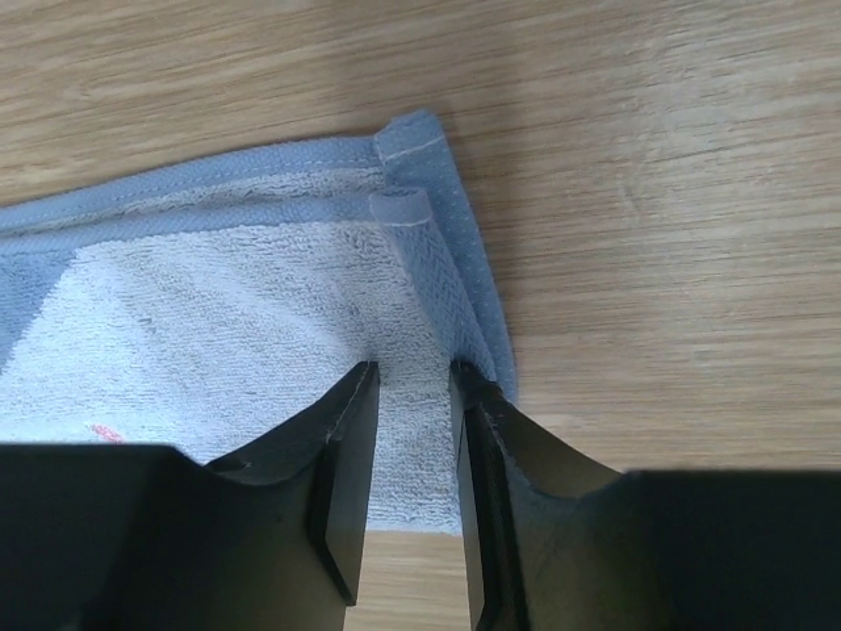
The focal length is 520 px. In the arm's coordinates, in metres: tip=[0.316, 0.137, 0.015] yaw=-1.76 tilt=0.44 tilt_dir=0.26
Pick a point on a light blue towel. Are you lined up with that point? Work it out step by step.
Light blue towel: pixel (188, 301)
Going straight down, the gripper lands at: (415, 370)
Offset right in the picture ≈ -0.069 m
Offset up in the picture ≈ 0.017 m
Picture right, in the arm's axes = (cos(yaw), sin(yaw)) = (cos(-1.76), sin(-1.76)) = (-0.188, -0.982)
Picture up, in the arm's axes = (-sin(yaw), cos(yaw)) = (0.982, -0.188)
Move = offset right · picture right + offset up · picture up = -0.069 · (-0.188, -0.982) + 0.017 · (0.982, -0.188) = (0.030, 0.065) m
Target = tip + move = (0.316, 0.137) + (0.030, 0.065) = (0.346, 0.202) m
Length of the move = √(0.030² + 0.065²) = 0.072 m
Lined up (within 0.02 m)? 0.072 ≥ 0.02, so no
